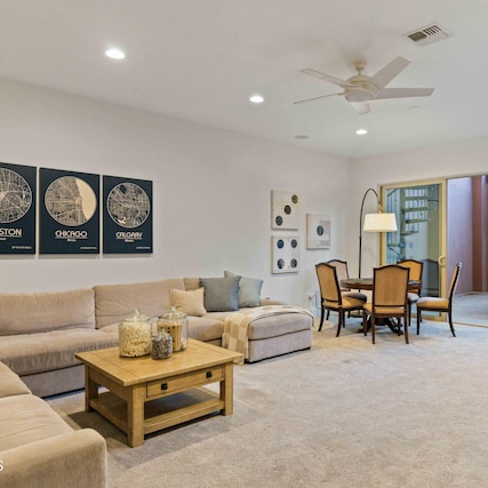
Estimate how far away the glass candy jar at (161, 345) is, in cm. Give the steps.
Edges: (162, 330), (162, 359)
Real size ≈ 20.0 cm
Size in the image = 359 - 330 = 29 px
Focal length ≈ 410 px
Depth = focal length · real size / size in the image = 410 · 20.0 / 29 = 282.8 cm
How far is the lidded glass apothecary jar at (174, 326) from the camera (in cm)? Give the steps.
Edges: (173, 305), (173, 352)
Real size ≈ 34.5 cm
Size in the image = 352 - 305 = 47 px
Depth = focal length · real size / size in the image = 410 · 34.5 / 47 = 301.0 cm
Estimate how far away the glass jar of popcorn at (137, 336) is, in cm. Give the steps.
Edges: (136, 309), (135, 357)
Real size ≈ 33.8 cm
Size in the image = √((136 - 135)² + (357 - 309)²) = 48 px
Depth = focal length · real size / size in the image = 410 · 33.8 / 48 = 288.7 cm
